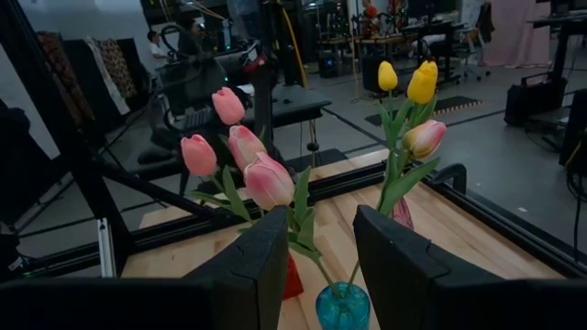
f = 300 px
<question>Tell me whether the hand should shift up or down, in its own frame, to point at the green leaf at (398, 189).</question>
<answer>down</answer>
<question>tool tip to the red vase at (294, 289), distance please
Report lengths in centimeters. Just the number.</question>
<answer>42.2</answer>
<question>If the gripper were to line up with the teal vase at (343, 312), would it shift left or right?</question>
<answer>right</answer>
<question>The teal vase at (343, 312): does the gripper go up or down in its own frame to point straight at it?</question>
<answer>down</answer>
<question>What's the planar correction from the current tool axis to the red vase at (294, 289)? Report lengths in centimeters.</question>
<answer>left: 1.4, down: 30.6</answer>
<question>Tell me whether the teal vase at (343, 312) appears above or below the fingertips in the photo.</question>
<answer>Below</answer>
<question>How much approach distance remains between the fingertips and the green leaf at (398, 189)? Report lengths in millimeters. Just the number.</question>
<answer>187</answer>
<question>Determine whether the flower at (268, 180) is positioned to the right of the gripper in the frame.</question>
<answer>No</answer>
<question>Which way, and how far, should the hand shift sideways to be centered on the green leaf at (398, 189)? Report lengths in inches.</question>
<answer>right: 3.8</answer>
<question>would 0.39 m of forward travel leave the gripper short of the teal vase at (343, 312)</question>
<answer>No</answer>
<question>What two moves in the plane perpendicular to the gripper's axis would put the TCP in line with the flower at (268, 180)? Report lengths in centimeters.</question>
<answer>left: 3.0, down: 2.7</answer>
